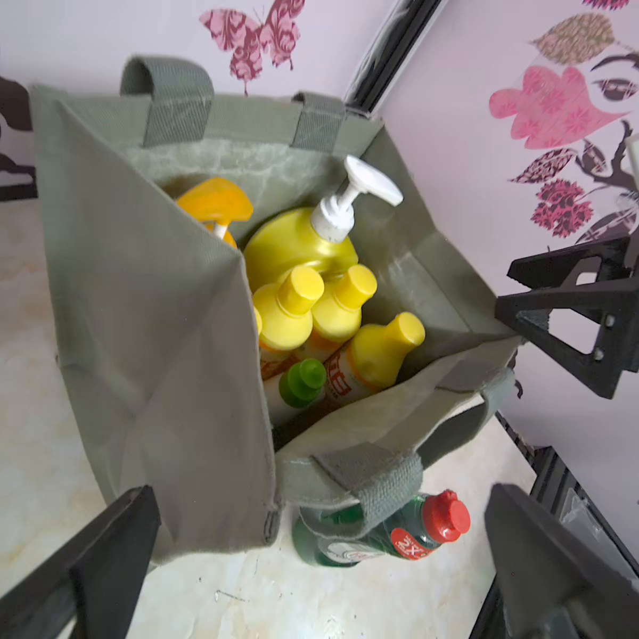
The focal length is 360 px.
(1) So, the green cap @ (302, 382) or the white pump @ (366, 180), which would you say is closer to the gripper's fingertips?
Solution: green cap
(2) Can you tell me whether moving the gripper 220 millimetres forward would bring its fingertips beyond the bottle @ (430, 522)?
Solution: Yes
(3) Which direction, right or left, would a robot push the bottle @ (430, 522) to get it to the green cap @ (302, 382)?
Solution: left
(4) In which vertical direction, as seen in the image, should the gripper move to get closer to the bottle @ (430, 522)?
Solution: down
